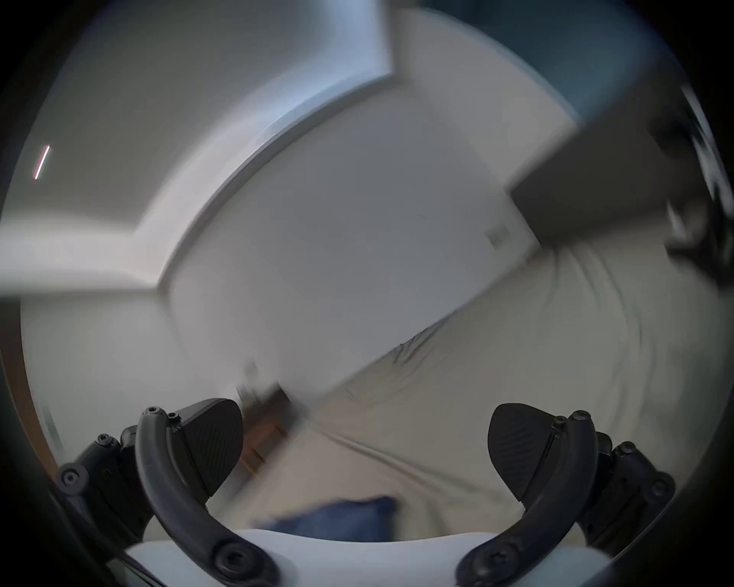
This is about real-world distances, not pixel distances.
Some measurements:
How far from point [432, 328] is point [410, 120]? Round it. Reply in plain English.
Taking depth into account, point [410, 120] and point [432, 328] are 1.5 m apart.
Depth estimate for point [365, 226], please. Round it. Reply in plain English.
The z-distance from the camera to point [365, 226] is 1.4 m.
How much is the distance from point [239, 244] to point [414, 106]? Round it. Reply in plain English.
Going straight from point [239, 244] to point [414, 106] covers 1.9 m.
